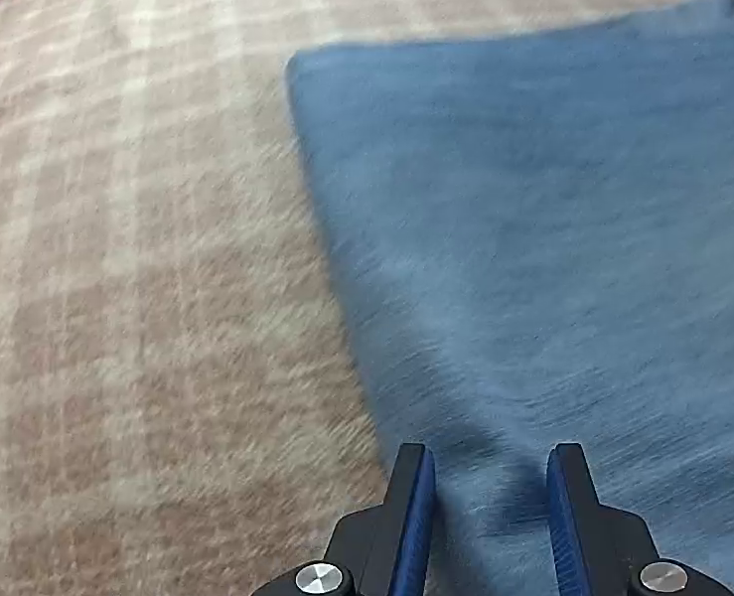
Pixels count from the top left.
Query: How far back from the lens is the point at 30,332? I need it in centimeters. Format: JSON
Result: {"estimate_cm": 18.5}
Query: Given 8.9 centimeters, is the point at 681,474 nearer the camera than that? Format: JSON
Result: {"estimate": false}
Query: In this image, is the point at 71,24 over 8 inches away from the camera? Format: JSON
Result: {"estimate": true}
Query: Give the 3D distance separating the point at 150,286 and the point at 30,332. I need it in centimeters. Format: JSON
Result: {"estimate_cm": 4.7}
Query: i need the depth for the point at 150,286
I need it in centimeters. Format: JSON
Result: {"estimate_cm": 19.3}
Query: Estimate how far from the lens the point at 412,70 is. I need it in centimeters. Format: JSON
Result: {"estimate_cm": 22.9}
